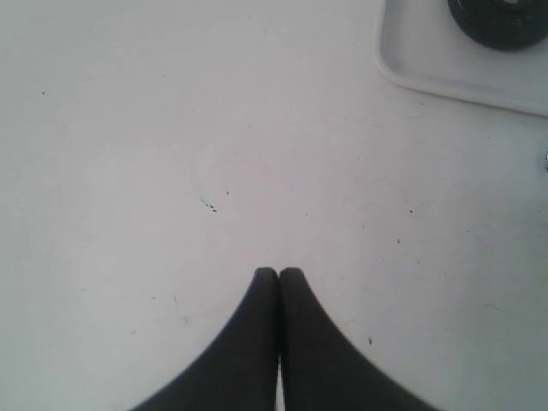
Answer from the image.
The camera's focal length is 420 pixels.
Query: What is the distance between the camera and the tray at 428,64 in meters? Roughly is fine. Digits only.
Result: 0.34
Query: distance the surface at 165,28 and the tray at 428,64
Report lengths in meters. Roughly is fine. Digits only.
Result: 0.21
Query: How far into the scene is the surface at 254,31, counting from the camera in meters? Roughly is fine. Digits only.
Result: 0.34
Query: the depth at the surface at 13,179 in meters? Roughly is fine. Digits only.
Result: 0.31
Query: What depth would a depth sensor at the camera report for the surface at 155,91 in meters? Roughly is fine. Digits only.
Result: 0.33
